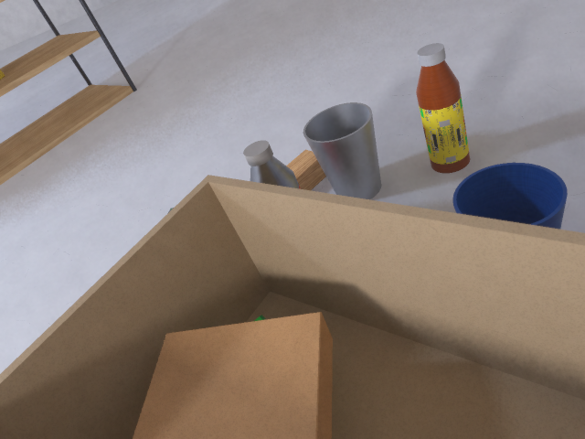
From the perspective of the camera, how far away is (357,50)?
40.86 inches

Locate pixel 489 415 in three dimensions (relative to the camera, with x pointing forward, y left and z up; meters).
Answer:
(0.382, -0.156, -0.156)

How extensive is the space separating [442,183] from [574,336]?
31.7 cm

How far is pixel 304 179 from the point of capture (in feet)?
2.263

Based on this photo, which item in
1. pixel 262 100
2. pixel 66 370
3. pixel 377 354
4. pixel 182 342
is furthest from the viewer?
pixel 262 100

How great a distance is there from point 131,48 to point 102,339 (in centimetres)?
162.5

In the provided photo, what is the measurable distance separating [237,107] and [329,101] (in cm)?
23.0

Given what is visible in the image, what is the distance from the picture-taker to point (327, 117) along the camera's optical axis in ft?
2.102

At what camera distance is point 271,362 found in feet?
1.249

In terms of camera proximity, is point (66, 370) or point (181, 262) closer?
point (66, 370)

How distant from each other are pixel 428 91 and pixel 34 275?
26.54 inches

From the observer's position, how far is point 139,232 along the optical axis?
0.782m

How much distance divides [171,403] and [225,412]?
5.0 centimetres

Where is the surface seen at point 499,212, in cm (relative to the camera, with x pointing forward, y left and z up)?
(47.0, -20.2, 0.7)

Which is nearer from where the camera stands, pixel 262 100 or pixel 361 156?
pixel 361 156

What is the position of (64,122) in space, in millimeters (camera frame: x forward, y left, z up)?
(1335, 632, 270)

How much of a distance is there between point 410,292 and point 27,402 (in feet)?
1.034

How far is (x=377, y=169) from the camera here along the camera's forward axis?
0.627 metres

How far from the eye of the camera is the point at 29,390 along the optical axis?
371 millimetres

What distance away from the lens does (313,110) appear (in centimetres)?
89.9

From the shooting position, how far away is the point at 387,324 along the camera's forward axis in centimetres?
46.3

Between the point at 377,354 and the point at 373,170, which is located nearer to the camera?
the point at 377,354

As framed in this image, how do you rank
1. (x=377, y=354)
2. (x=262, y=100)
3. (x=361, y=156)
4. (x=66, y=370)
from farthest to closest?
(x=262, y=100), (x=361, y=156), (x=377, y=354), (x=66, y=370)
